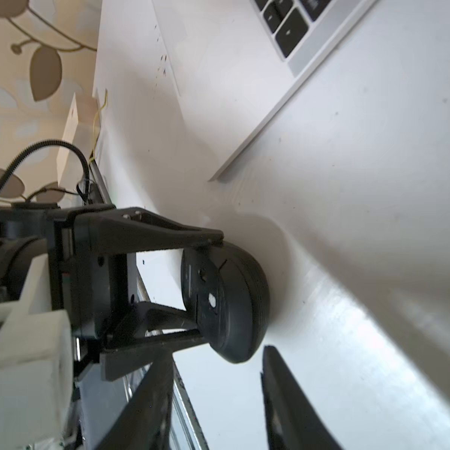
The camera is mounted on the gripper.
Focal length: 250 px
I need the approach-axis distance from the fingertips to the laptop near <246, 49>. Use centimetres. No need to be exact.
Around 12cm forward.
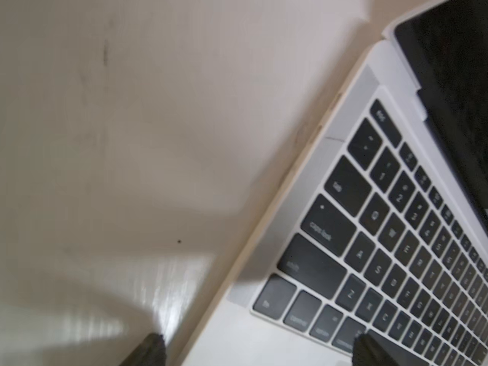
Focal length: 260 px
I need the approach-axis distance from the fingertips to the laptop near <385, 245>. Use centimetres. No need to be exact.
Around 5cm forward.
